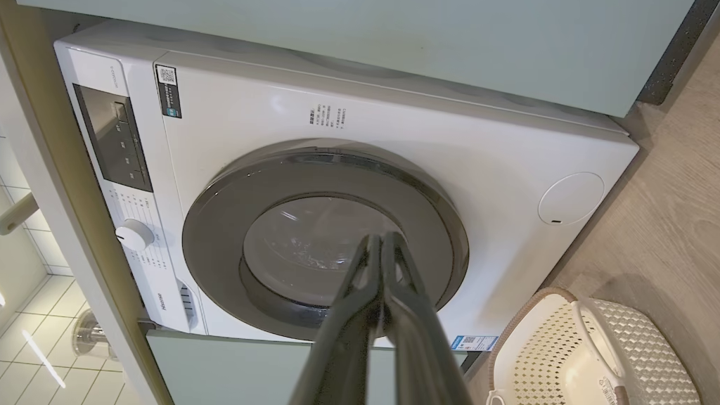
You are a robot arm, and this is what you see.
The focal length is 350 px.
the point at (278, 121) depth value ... 46.3cm
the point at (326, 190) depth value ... 51.2cm
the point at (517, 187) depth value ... 54.7cm
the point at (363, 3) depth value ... 38.2cm
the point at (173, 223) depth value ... 58.7cm
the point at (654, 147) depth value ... 50.8cm
